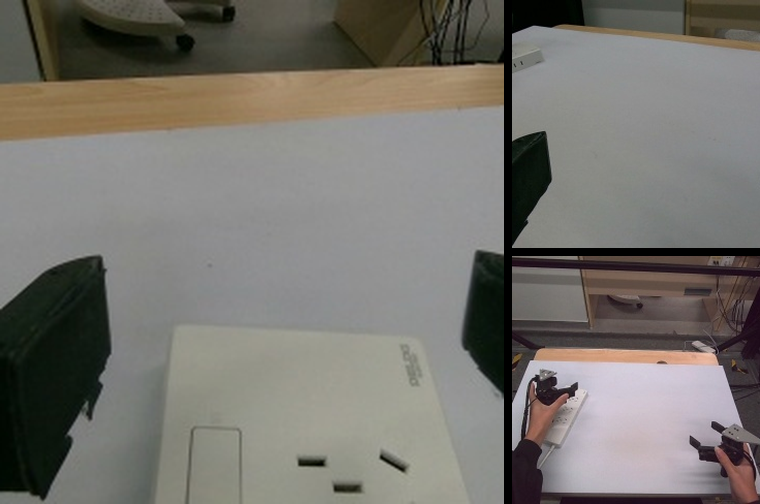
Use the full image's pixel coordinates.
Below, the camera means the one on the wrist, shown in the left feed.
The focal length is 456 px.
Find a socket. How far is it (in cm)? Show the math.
Pixel: (309, 431)
Edges: (164, 414), (441, 414)
Span in pixels = 441 - 164 = 277 px
True span ~ 8.3 cm
Distance = focal length * true span / span in pixels = 456 * 8.3 / 277 = 13.7 cm
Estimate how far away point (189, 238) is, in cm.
20.6
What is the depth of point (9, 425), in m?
0.066
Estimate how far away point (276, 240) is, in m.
0.211
